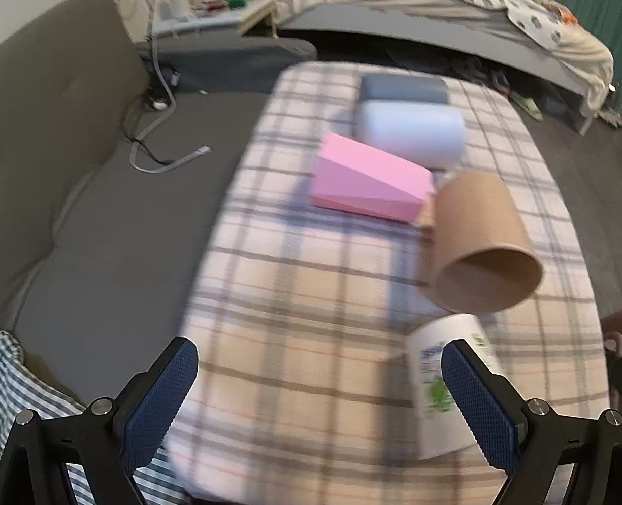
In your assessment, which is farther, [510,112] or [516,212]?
[510,112]

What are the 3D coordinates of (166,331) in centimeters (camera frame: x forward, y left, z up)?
(43.8, 22.5, -12.2)

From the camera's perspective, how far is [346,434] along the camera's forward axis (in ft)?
0.613

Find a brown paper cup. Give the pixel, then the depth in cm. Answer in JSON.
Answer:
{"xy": [480, 241], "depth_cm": 17.4}

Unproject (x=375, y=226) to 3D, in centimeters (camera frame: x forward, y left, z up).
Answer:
(27.9, -5.8, 2.4)

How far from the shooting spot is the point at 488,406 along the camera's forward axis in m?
0.070

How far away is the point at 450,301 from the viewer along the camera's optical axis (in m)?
0.227

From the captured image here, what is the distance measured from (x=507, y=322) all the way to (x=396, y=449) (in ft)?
0.461

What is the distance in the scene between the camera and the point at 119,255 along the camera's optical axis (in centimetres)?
50.6

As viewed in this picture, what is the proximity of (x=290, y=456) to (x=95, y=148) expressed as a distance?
80.0 cm

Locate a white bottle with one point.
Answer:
(442, 393)

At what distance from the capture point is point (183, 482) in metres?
0.171

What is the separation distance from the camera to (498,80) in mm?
1294

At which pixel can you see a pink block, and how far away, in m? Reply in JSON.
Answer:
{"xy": [370, 180], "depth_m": 0.243}

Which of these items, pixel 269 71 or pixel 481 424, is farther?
pixel 269 71

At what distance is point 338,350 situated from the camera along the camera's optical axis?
0.220 m

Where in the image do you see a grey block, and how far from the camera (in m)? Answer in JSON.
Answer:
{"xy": [403, 87], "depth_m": 0.304}

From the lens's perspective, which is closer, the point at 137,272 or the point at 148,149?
the point at 137,272

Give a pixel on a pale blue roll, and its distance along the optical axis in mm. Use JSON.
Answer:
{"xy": [411, 132], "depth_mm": 268}

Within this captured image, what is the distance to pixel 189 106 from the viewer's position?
754 mm

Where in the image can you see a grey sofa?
(25,160)

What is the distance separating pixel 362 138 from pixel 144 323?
1.371 feet

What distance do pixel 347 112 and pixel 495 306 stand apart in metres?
0.297
